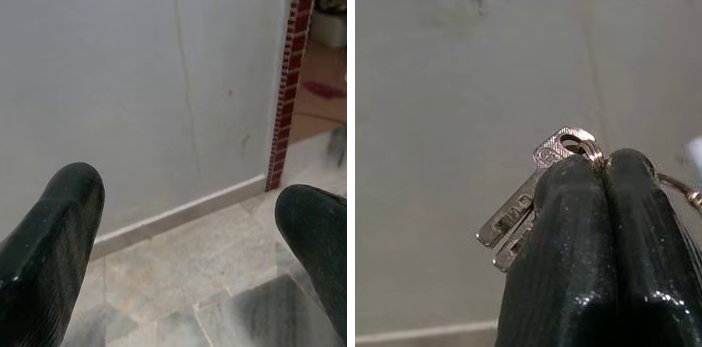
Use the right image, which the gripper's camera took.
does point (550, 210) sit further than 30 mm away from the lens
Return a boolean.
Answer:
True
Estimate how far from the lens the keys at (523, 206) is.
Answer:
Around 113 mm.
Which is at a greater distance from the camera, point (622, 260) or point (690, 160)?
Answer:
Point (690, 160).
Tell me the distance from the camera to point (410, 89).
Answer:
Around 809 mm.
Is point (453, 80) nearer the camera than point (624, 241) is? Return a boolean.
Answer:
False
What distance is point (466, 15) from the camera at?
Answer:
Around 722 mm.
